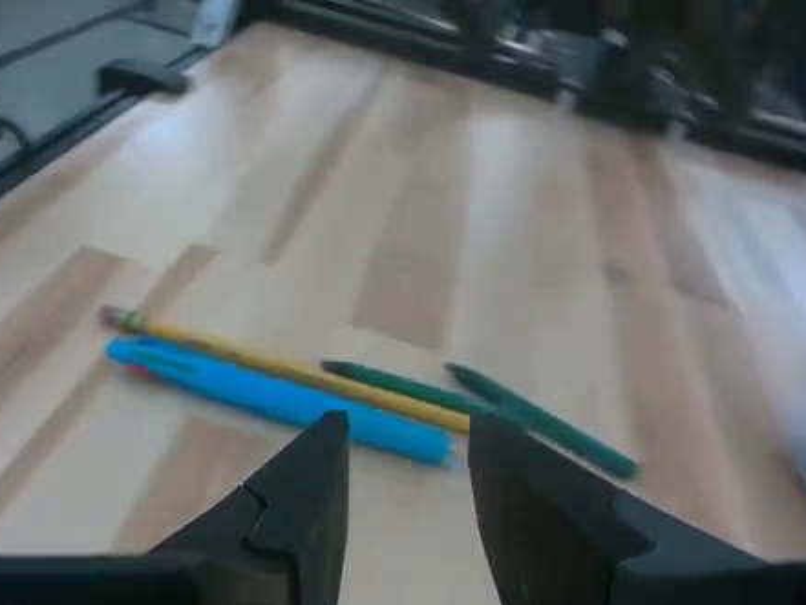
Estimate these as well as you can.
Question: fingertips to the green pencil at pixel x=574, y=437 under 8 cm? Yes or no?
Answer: no

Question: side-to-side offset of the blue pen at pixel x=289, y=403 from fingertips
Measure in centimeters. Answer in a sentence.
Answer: The side offset from the fingertips to the blue pen at pixel x=289, y=403 works out to 3.5 cm to the left.

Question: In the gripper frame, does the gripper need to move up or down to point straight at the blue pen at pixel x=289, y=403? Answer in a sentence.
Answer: For pointing at the blue pen at pixel x=289, y=403, the required vertical shift in the gripper's own frame is down.

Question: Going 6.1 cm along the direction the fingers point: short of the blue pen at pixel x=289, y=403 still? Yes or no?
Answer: yes

